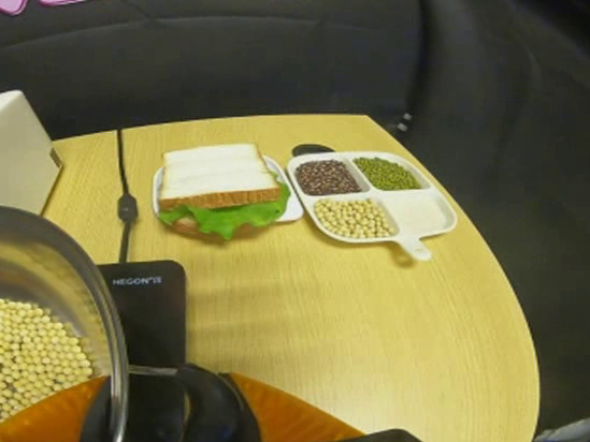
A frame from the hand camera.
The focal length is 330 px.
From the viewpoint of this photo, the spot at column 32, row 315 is 14.5 cm away.
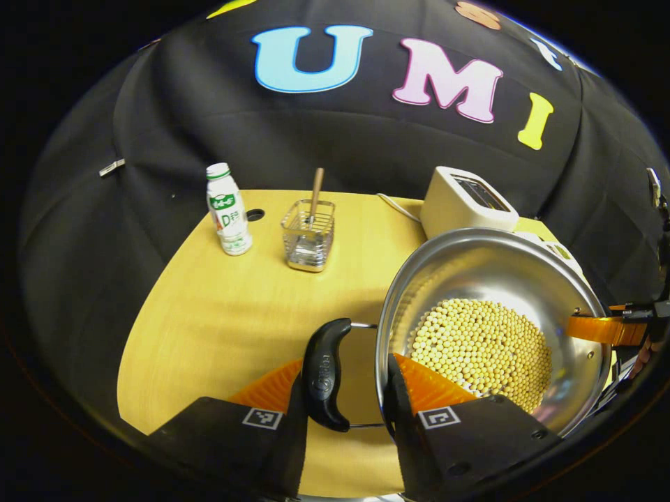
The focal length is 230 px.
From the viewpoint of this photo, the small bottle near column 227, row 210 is 35.3 cm away.
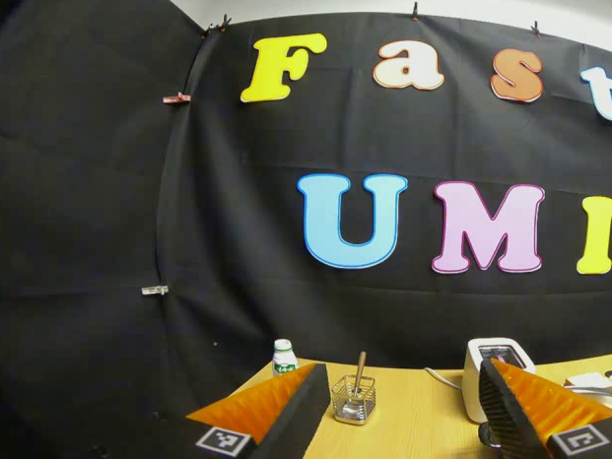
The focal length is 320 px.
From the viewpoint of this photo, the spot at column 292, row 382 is 12.6 cm away.
